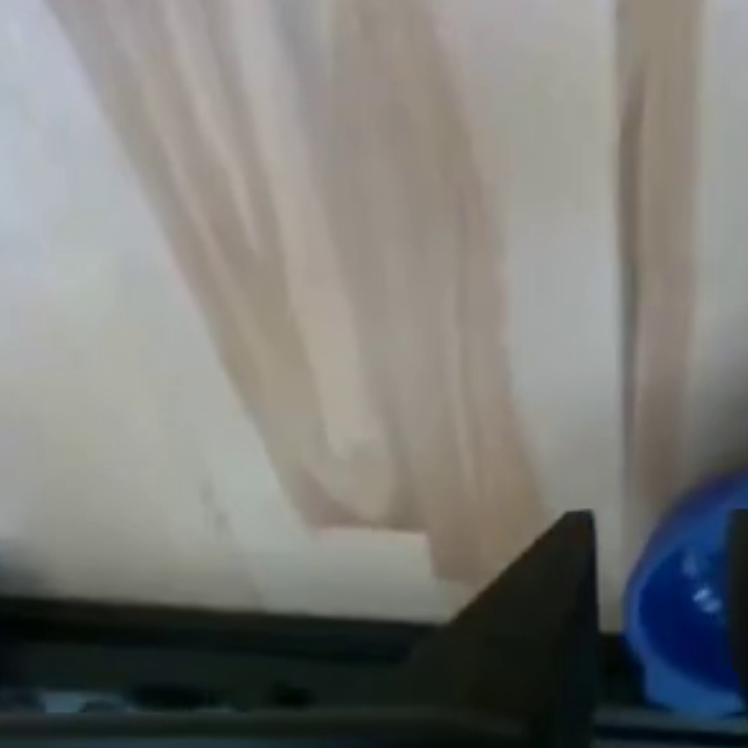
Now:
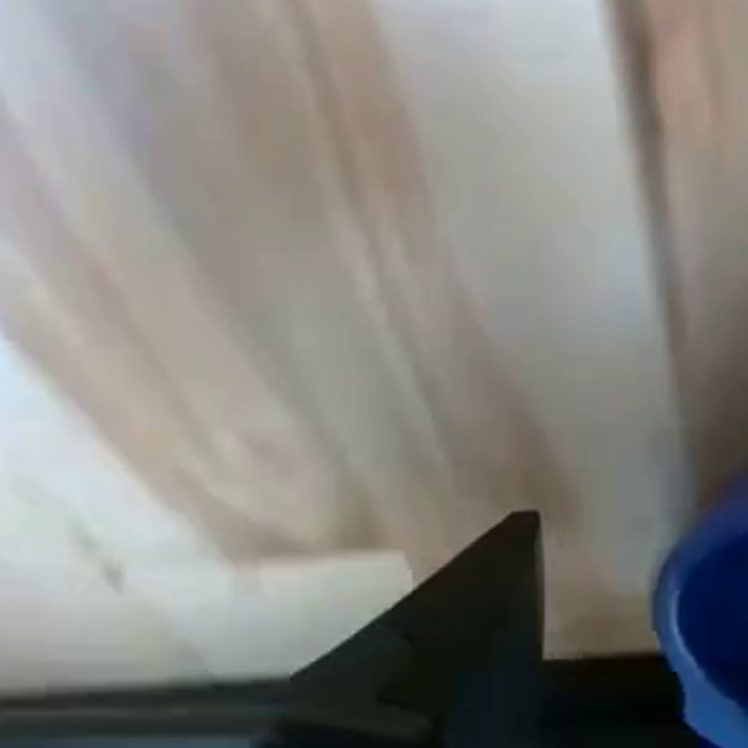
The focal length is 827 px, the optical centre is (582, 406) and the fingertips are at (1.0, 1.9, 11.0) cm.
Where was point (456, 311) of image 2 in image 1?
[502, 385]
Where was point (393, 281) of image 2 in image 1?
[469, 348]
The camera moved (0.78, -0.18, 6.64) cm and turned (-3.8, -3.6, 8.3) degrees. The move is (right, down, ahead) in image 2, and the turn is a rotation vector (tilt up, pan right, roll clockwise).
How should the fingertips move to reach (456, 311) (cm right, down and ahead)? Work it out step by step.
Match in image 1: (502, 385)
Lens distortion: small
With the camera's turn undone = (502, 385) rotated by (3.8, 3.6, -8.3) degrees = (548, 338)
Disparity in x = 548 - 456 = 92 px
Pixels from centre = 548 - 582 = -34 px
Depth = (focal length * move right - pixels from centre * move ahead) / disparity = (827 * 0.78 - (-34) * 6.64) / 92 = (645.06 - (-225.76)) / 92 = 870.82 / 92 = 9.5 cm
Right of the camera = (x - centre x) * depth / focal length = (456 - 582) * 9.5 / 827 = -1.4 cm
Down from the camera = (y - centre y) * depth / focal length = (311 - 406) * 9.5 / 827 = -1.1 cm
From the fingertips = (right, down, depth) - fingertips = (-1.4, -1.1, 9.5) - (1.0, 1.9, 11.0) = (-2.4, -3.0, -1.5) cm
If I closed now, would that point be between the fingertips? no
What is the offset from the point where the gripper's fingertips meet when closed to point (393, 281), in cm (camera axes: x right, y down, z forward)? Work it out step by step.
Match in image 1: (469, 348)
Lens distortion: small
With the camera's turn undone = (469, 348) rotated by (3.8, 3.6, -8.3) degrees = (510, 307)
Disparity in x = 510 - 393 = 117 px
Pixels from centre = 510 - 582 = -72 px
Depth = (focal length * move right - pixels from centre * move ahead) / disparity = (827 * 0.78 - (-72) * 6.64) / 117 = (645.06 - (-478.08)) / 117 = 1123.14 / 117 = 9.6 cm
Right of the camera = (x - centre x) * depth / focal length = (393 - 582) * 9.6 / 827 = -2.2 cm
Down from the camera = (y - centre y) * depth / focal length = (281 - 406) * 9.6 / 827 = -1.5 cm
From the fingertips = (right, down, depth) - fingertips = (-2.2, -1.5, 9.6) - (1.0, 1.9, 11.0) = (-3.2, -3.4, -1.4) cm
If I closed now, would that point be between the fingertips? no
